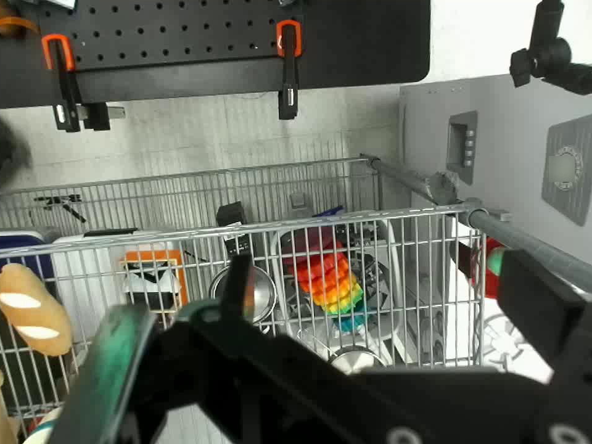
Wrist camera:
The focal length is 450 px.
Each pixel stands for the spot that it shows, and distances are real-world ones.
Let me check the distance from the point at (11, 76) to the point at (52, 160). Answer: 829 mm.
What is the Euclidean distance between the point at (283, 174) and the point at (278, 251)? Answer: 276 mm.
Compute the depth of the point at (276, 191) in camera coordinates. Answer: 1293 mm.
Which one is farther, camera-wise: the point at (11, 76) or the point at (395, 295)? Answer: The point at (395, 295).
